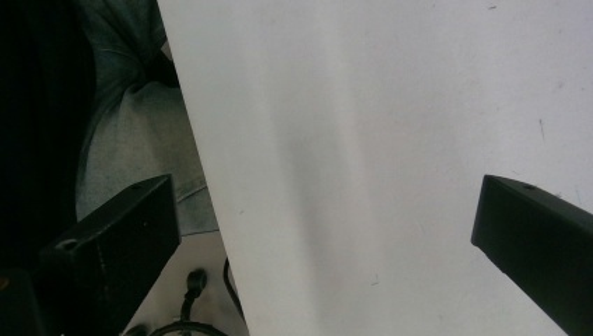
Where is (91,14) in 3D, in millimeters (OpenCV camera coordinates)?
(-228, -170, 336)

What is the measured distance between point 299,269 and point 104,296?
167 millimetres

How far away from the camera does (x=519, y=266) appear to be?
0.260 ft

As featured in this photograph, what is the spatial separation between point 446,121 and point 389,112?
0.130ft

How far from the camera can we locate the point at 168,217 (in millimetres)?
88

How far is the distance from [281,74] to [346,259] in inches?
5.44

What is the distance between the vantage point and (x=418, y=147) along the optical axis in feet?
0.690

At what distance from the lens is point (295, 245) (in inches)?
8.55

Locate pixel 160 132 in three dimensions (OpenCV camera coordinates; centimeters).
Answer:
(-14.0, -3.6, 31.3)

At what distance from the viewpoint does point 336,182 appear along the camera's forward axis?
21.4cm

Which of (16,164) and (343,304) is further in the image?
(16,164)

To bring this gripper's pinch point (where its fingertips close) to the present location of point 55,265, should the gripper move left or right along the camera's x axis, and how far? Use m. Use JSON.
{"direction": "left", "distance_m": 0.053}

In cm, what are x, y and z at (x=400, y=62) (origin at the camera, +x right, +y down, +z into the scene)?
(7.2, -7.2, 20.8)

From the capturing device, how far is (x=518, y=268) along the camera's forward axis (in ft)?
0.262

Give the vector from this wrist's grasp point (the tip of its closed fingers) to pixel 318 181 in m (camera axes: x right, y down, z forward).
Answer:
(0.007, 0.003, 0.102)

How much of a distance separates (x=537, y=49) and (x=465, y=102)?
0.193 feet

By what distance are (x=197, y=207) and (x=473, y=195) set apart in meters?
0.250

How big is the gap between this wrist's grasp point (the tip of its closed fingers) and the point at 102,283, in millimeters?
72

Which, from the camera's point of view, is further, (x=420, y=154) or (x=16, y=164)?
(x=16, y=164)

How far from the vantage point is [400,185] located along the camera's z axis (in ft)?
0.695

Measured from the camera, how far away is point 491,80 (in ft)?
0.675

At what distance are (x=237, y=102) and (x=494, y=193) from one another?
0.170 m

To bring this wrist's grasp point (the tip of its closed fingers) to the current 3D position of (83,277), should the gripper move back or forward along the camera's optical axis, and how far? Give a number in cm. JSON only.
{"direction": "back", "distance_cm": 5.5}

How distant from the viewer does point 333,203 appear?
0.704 ft

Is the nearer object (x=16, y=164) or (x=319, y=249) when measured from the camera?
(x=319, y=249)
